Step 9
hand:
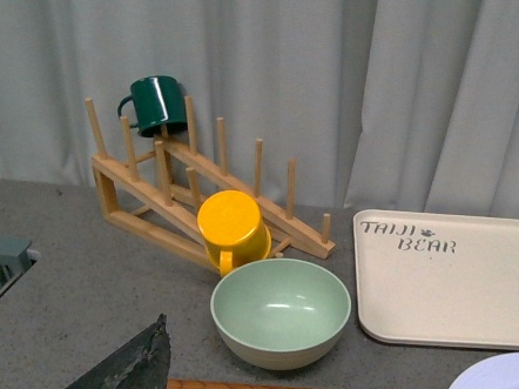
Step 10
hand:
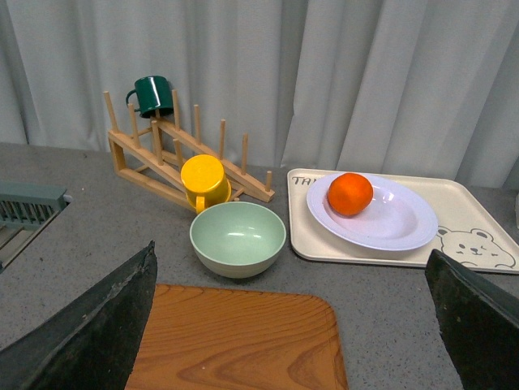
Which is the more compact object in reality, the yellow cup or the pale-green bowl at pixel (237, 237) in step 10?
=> yellow cup
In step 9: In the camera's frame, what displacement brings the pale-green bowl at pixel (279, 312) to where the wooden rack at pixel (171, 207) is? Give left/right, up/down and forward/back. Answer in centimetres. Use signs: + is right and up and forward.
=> [-14.2, 12.2, 6.9]
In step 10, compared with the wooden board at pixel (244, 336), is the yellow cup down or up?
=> up
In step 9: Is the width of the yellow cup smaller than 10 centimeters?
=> yes
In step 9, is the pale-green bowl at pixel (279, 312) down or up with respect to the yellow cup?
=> down
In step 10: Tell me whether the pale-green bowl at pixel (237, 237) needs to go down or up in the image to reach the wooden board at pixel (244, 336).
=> down
